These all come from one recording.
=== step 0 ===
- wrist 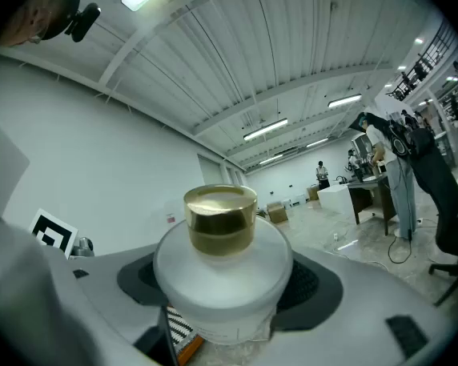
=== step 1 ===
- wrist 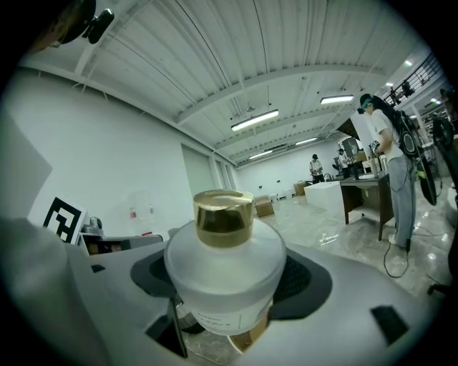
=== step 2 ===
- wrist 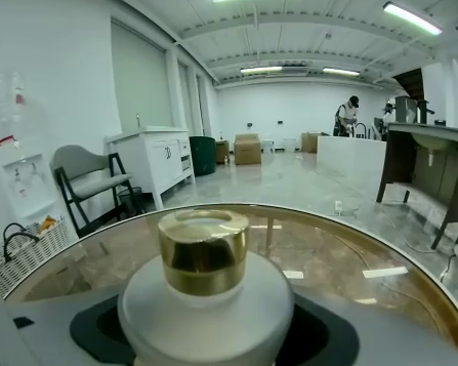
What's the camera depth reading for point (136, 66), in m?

1.80 m

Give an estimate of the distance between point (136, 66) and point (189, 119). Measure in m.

1.87 m

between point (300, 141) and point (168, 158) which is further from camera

point (300, 141)

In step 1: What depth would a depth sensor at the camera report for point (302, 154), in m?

5.00 m

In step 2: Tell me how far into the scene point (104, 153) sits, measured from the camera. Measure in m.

1.24 m

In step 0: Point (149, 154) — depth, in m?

1.49 m

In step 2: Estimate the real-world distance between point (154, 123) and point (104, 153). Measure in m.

1.24 m

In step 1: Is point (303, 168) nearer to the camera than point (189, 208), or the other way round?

point (189, 208)

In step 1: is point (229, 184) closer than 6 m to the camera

yes

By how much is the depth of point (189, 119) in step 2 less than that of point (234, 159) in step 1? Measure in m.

1.57 m

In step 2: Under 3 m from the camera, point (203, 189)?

yes

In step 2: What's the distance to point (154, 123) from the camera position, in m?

2.29 m

